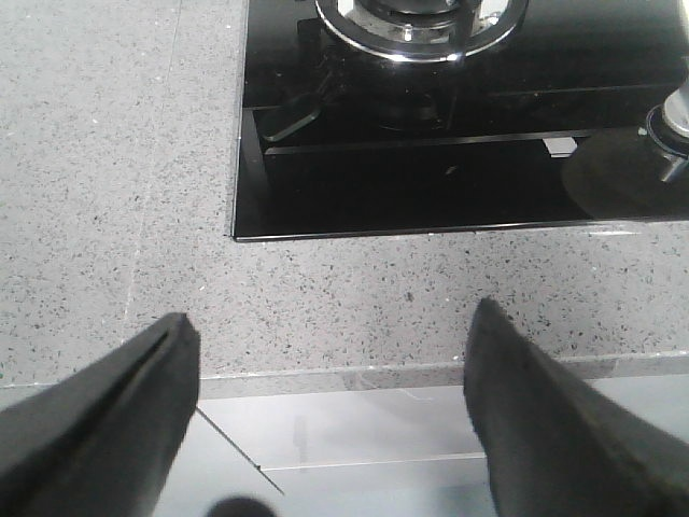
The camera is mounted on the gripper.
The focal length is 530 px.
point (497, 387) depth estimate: 10.2 centimeters
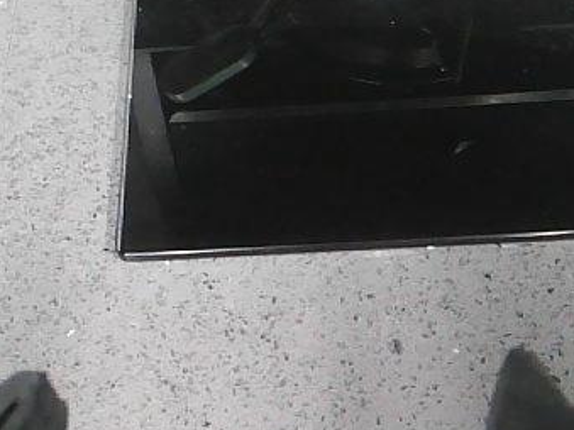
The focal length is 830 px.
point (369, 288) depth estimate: 32.6 centimeters
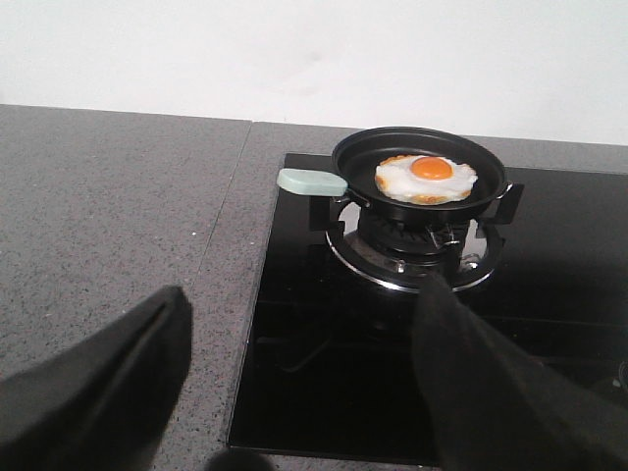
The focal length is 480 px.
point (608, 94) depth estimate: 68.6 centimeters
